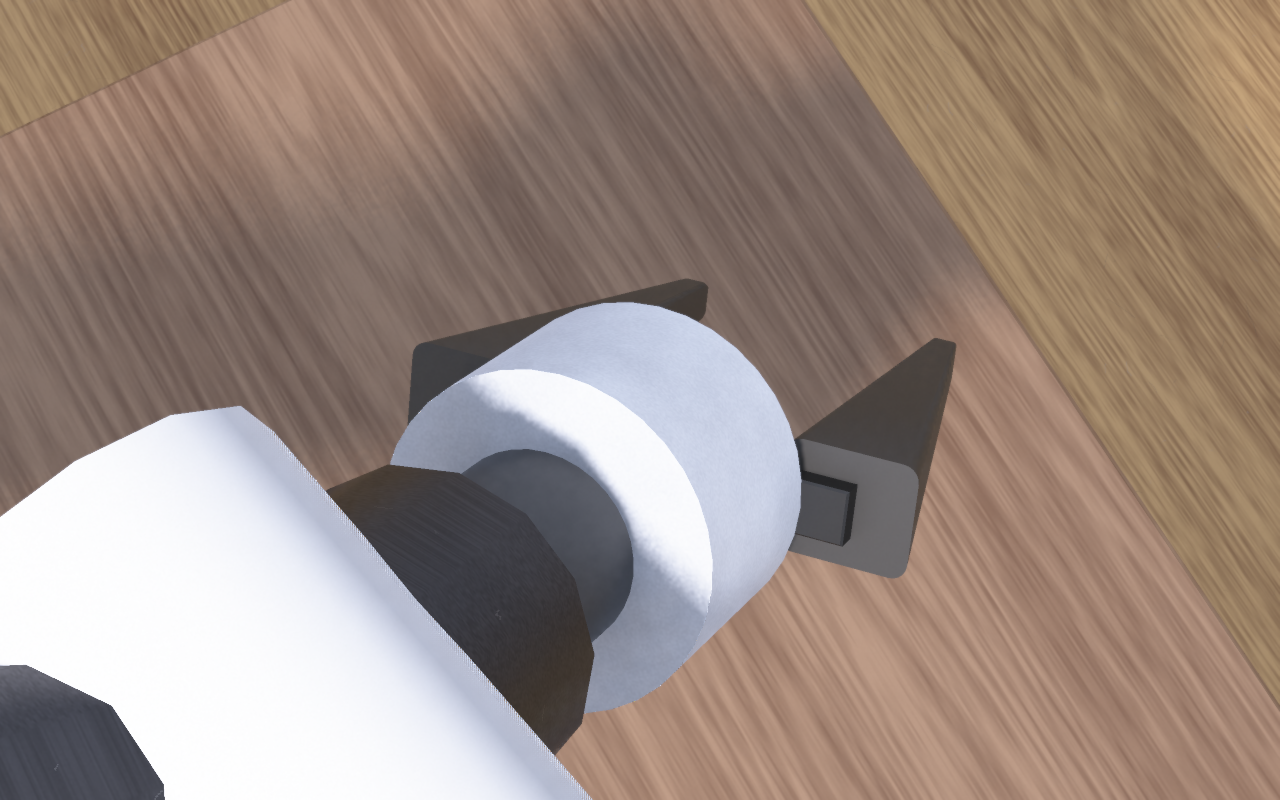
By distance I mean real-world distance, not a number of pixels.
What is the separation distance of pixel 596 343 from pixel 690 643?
6.5 centimetres

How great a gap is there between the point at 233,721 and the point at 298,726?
1.0 centimetres

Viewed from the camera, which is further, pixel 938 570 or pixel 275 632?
pixel 938 570

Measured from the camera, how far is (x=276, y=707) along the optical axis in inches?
17.43

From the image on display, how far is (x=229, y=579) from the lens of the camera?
45.4cm

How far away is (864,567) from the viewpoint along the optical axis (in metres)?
0.618

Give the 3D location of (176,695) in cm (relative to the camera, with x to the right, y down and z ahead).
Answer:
(-7.2, 4.6, 44.3)

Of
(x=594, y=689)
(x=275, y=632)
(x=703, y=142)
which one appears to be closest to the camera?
(x=275, y=632)

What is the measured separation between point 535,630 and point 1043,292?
1371 millimetres

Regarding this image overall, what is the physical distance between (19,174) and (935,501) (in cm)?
32.6

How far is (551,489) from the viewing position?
559 millimetres

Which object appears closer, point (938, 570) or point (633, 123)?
point (938, 570)

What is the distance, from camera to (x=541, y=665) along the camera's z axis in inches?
20.11

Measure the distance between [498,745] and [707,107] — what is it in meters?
0.542

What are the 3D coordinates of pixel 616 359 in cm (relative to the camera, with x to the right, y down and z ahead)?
(-0.5, -0.8, 58.1)

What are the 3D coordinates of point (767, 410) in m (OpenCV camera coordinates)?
(0.027, 0.002, 0.602)

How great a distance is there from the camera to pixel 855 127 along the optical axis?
38.31 inches

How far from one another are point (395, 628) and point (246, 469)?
0.037 meters

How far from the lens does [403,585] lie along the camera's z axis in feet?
1.603

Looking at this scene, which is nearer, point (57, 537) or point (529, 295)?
point (57, 537)

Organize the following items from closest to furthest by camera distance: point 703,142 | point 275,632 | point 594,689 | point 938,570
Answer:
point 275,632 < point 594,689 < point 938,570 < point 703,142

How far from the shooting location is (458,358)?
64.4cm

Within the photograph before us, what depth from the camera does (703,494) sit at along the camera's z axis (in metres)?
0.567
